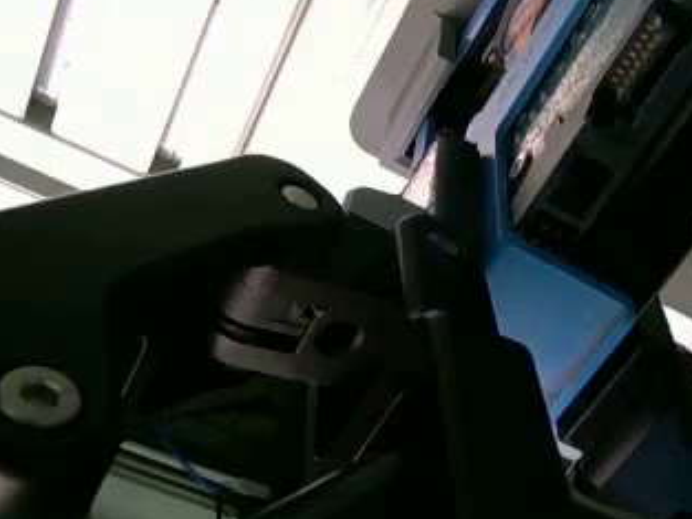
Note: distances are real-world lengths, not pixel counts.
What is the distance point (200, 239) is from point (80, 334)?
2.2cm

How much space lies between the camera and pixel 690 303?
27.8cm

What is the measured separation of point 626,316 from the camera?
0.375 ft

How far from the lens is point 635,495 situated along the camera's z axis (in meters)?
0.11

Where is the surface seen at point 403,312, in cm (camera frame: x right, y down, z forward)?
(0.7, 0.7, 10.7)

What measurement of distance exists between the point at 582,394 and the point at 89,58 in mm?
199

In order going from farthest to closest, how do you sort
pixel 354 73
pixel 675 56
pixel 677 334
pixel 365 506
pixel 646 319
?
pixel 677 334
pixel 354 73
pixel 646 319
pixel 675 56
pixel 365 506

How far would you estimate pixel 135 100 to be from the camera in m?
0.28

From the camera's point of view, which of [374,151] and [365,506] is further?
[374,151]

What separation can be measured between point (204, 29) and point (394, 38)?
0.184 feet

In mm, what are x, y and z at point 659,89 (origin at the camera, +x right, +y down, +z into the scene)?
(38, -21, 103)

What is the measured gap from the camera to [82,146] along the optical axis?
288 mm

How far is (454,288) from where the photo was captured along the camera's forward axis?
0.348 ft

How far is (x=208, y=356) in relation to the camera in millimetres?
105

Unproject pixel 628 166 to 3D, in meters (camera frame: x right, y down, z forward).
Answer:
(0.036, -0.012, 0.107)

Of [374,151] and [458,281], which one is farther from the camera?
[374,151]

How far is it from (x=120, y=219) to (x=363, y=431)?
35 mm

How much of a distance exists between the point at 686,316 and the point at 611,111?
0.651 feet

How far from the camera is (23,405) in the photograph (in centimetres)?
6.9

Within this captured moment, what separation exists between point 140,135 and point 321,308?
0.19m

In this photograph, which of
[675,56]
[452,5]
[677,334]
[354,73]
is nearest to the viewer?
[675,56]

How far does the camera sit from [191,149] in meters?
0.28
